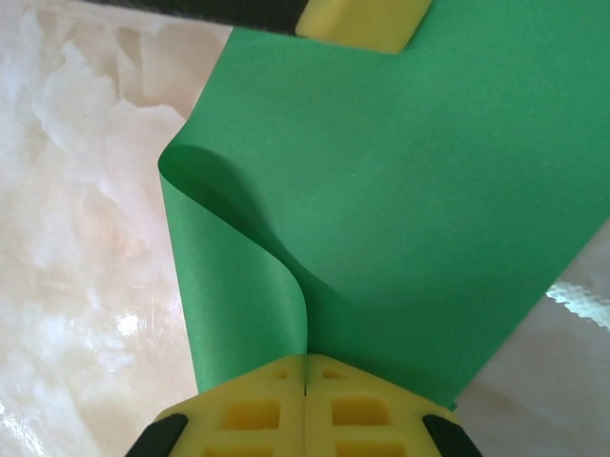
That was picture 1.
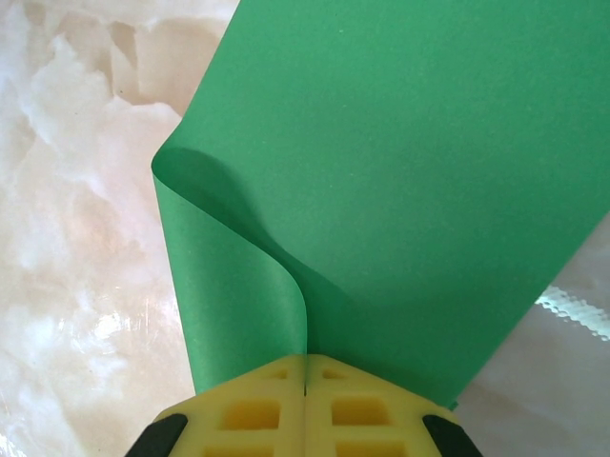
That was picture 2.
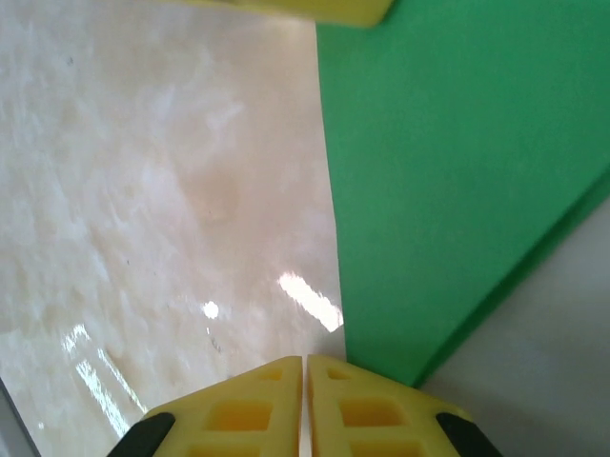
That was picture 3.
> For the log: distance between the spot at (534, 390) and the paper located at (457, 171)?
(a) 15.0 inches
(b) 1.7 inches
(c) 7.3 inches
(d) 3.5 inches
b
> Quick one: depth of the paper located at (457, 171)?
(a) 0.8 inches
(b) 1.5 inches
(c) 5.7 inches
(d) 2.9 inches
d
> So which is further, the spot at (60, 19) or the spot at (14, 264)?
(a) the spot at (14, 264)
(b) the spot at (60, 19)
a
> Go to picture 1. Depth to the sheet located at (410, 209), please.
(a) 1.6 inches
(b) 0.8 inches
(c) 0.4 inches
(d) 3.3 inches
d
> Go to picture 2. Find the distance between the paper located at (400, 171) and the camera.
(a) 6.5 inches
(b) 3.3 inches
b
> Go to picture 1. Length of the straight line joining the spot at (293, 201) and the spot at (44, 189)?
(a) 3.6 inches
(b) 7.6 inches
a
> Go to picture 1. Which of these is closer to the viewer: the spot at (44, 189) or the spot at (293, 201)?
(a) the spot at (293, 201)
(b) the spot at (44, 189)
a
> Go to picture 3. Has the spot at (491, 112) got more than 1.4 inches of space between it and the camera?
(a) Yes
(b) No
a
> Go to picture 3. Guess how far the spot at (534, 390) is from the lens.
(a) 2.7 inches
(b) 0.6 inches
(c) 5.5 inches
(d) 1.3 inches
a
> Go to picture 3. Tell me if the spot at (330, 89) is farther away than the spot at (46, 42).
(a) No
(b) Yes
a
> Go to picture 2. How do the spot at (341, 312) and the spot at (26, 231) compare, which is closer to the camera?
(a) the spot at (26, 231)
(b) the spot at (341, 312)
b
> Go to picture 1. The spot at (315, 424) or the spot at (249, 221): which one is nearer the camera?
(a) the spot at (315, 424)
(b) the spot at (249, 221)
a
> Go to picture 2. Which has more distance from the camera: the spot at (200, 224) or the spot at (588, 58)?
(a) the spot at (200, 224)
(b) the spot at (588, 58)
a
